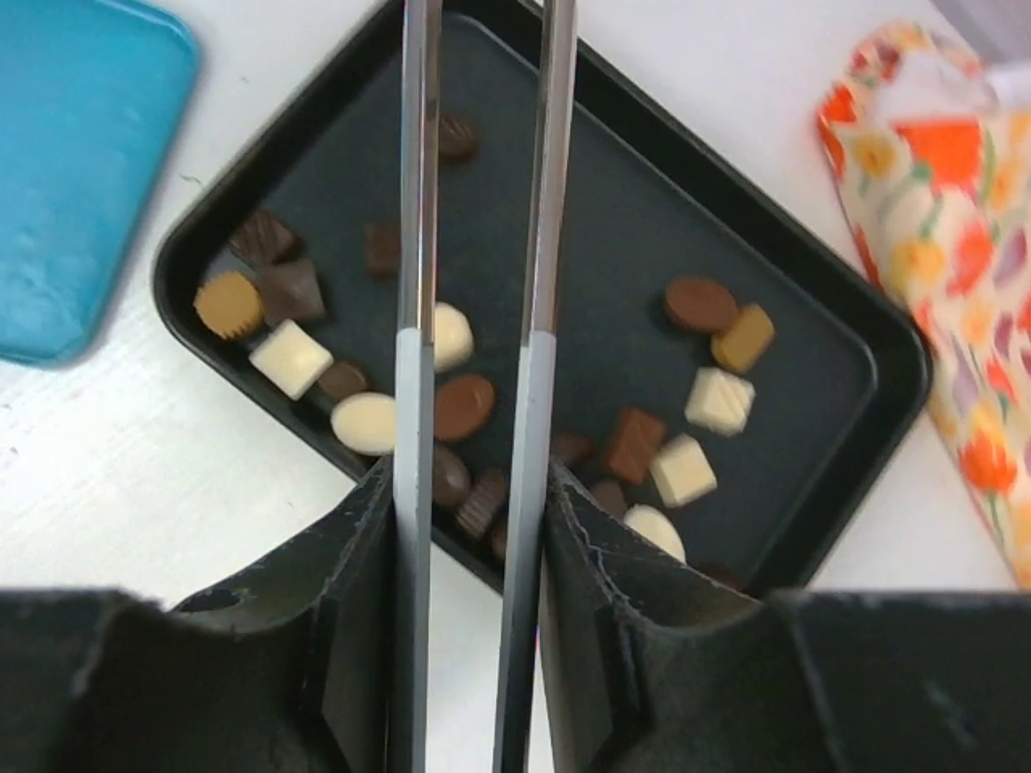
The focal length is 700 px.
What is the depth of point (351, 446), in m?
0.322
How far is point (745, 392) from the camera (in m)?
0.352
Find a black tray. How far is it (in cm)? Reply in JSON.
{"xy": [667, 216], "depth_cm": 37.2}
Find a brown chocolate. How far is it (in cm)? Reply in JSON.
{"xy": [287, 282], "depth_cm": 32.4}
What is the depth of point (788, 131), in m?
0.387
